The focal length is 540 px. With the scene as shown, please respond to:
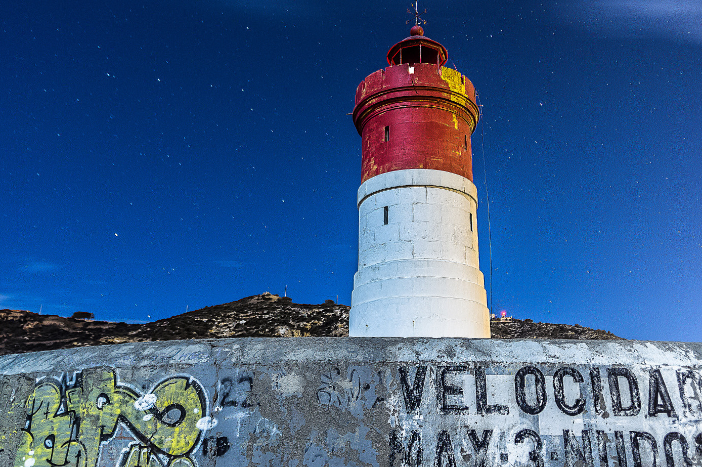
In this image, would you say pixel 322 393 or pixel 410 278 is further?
pixel 410 278

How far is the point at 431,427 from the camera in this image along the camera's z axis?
5330mm

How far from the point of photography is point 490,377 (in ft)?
17.9

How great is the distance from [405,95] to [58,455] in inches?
398

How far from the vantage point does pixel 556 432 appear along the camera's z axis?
5224 millimetres

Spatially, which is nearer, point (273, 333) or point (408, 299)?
point (408, 299)

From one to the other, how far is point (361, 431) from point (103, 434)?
2597 millimetres

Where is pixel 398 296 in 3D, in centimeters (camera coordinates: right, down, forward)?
(111, 139, 1212)

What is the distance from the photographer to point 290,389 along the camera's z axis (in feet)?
18.2

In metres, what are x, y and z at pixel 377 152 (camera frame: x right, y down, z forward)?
(0.71, -2.06, 13.51)

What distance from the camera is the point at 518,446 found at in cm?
523

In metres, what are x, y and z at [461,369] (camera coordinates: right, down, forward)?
(1.14, 1.37, 5.49)

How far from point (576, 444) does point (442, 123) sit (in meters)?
9.32

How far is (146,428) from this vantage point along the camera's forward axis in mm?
5696

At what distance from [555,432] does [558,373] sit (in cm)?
56

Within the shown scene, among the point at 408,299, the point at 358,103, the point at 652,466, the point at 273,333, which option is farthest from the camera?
the point at 273,333

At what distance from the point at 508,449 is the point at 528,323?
23.3 m

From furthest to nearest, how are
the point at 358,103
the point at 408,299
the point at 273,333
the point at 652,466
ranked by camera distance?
1. the point at 273,333
2. the point at 358,103
3. the point at 408,299
4. the point at 652,466

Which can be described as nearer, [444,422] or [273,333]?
[444,422]

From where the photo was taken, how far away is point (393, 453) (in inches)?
208

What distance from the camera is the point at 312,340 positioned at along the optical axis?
18.9 feet

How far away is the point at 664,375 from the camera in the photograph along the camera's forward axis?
17.6 feet

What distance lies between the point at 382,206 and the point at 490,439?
816cm
